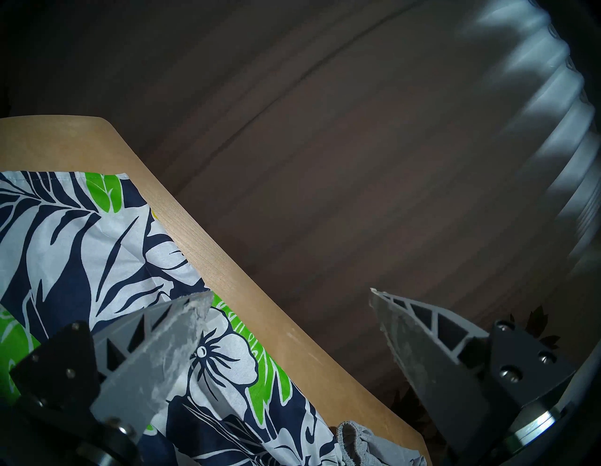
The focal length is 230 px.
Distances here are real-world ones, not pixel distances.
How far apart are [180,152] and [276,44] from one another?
0.506 m

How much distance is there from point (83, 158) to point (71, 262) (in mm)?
161

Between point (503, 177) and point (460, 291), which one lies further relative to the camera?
point (460, 291)

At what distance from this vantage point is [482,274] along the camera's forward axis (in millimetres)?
1002

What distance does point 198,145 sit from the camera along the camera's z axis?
2.624ft

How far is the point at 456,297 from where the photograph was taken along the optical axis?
1035mm

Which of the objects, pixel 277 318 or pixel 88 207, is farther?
pixel 277 318

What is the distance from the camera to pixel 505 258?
3.220 ft

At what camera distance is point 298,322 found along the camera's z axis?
1.059 metres

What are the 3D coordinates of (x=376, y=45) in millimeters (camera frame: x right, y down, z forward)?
(286, -659, 714)

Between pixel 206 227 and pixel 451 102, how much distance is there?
108.5 cm

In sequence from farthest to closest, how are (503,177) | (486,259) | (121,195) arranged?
(486,259) → (503,177) → (121,195)

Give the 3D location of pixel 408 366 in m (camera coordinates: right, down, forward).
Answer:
(0.043, 0.052, 0.080)

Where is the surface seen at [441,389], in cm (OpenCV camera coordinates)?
(4.5, 5.0, 6.1)

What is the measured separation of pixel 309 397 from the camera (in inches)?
12.91

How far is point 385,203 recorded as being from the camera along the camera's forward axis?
89.5 centimetres

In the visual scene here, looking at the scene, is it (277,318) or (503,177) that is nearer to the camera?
(277,318)

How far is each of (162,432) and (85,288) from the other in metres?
0.124

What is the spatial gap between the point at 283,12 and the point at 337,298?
113.3 centimetres

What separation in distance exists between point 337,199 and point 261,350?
710 mm

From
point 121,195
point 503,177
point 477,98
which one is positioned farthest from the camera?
point 503,177

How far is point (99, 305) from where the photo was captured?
16.0 cm

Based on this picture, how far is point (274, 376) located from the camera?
0.244 metres
